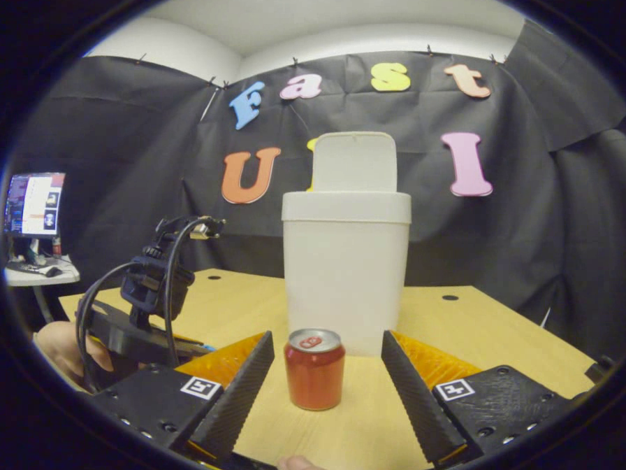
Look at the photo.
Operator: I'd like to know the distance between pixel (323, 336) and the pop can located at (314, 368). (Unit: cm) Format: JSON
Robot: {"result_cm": 4.5}
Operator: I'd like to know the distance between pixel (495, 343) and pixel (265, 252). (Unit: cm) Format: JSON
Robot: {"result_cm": 87.0}
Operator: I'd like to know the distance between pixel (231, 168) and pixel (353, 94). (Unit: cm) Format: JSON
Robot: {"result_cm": 72.1}
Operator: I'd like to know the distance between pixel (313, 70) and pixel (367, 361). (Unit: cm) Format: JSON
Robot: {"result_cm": 142.4}
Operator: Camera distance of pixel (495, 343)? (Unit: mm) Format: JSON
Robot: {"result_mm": 268}
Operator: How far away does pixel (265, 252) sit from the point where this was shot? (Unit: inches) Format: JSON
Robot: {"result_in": 36.5}
